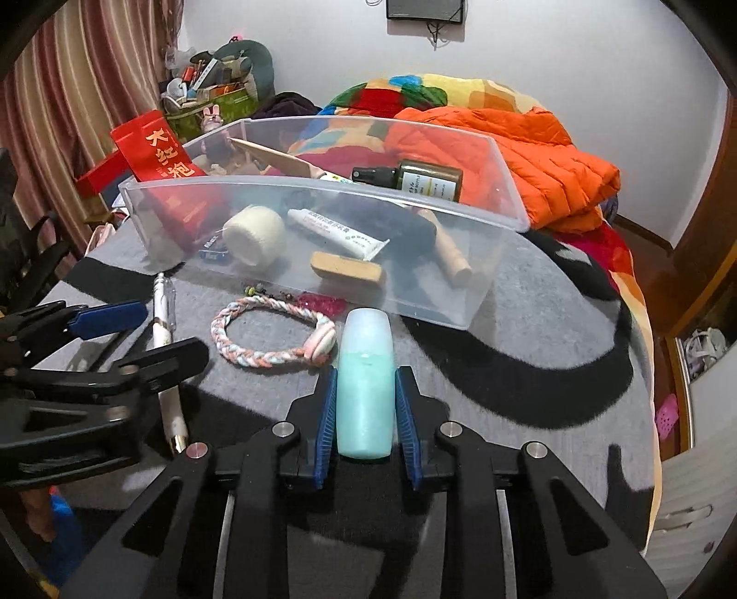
The distance of the pen located at (161, 331) from the orange jacket located at (529, 152) is about 55 cm.
Looking at the pink beaded trinket located at (322, 304) and the pale teal bottle located at (364, 391), what sits nearer the lens is the pale teal bottle.
The pale teal bottle located at (364, 391) and the pink beaded trinket located at (322, 304) are 6 cm apart.
